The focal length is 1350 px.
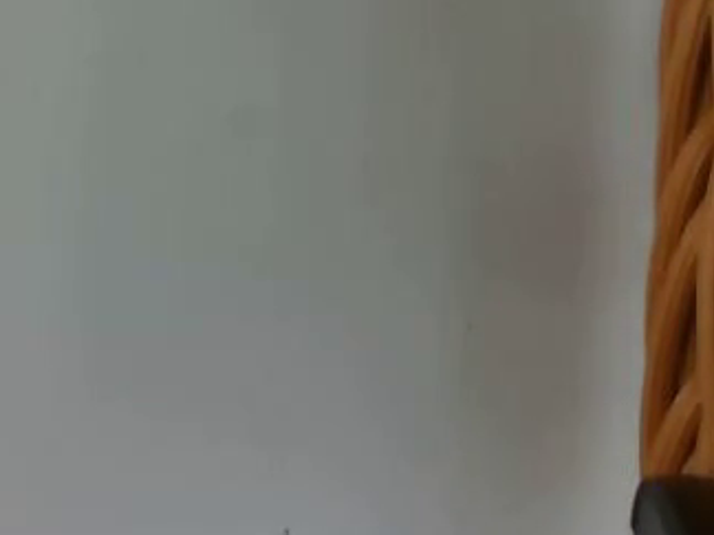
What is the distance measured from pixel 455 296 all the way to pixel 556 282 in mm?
30

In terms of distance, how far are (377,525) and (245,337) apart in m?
0.056

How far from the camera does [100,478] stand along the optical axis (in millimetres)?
290

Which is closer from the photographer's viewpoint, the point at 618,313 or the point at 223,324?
the point at 223,324

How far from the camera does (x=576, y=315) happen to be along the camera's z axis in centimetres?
34.8

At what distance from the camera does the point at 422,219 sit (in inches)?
12.83

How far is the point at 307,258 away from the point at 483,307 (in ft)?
0.162

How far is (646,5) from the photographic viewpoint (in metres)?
0.357

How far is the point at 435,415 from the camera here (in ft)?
1.078

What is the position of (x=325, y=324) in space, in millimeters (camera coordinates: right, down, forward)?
(-7, 13, 314)

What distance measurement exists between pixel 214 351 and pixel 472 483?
76 millimetres

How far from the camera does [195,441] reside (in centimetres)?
30.0

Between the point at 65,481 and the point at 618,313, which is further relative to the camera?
the point at 618,313

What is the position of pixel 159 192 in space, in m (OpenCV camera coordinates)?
(-0.043, -0.016, 0.294)

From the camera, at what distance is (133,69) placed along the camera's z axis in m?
0.290

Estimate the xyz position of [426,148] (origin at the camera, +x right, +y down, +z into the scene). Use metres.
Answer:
(0.017, -0.029, 0.326)

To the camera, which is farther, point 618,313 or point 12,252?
point 618,313

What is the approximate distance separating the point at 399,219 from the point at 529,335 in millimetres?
47

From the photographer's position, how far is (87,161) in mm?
286

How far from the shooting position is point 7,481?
0.919ft

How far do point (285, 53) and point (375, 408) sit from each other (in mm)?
86
